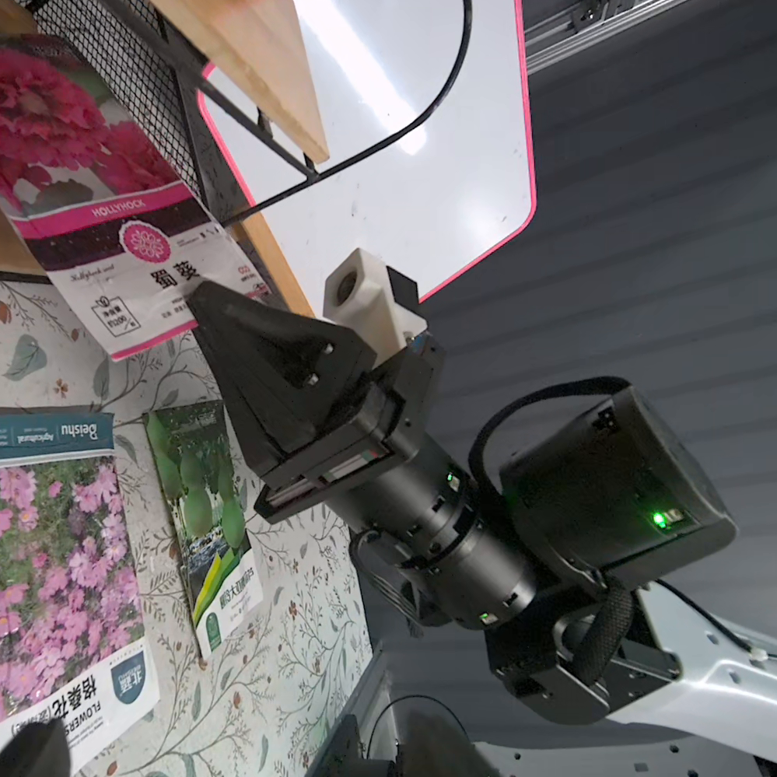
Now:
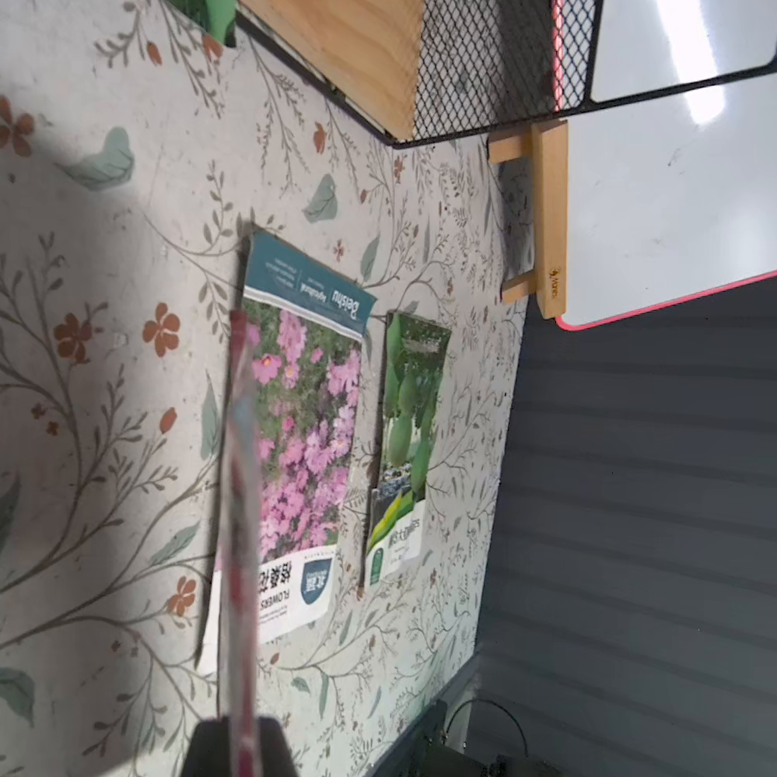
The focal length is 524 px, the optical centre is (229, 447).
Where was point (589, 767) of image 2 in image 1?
[500, 714]
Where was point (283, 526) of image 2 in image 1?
[68, 650]
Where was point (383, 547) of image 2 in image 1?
[215, 611]
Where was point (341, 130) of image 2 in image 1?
[27, 295]
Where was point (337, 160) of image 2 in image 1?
[31, 319]
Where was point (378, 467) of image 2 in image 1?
[179, 545]
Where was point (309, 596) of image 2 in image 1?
[128, 696]
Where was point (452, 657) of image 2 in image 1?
[347, 669]
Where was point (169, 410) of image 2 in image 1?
out of view
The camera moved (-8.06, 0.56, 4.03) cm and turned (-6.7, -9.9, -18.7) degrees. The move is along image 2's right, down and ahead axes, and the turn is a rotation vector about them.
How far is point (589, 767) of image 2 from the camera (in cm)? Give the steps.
Match in image 1: (500, 714)
Lens distortion: small, but non-square pixels can throw off triangulation
Estimated depth ≈ 68.5 cm
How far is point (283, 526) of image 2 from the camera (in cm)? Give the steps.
Match in image 1: (68, 650)
Lens distortion: small, but non-square pixels can throw off triangulation
Estimated depth ≈ 24.7 cm
